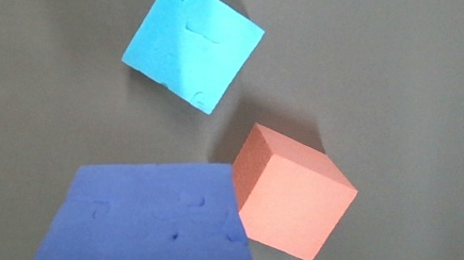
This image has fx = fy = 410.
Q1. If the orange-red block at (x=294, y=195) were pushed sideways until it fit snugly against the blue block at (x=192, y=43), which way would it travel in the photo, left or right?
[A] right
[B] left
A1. B

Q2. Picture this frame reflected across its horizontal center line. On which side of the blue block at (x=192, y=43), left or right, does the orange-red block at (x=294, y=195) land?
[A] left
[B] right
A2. B

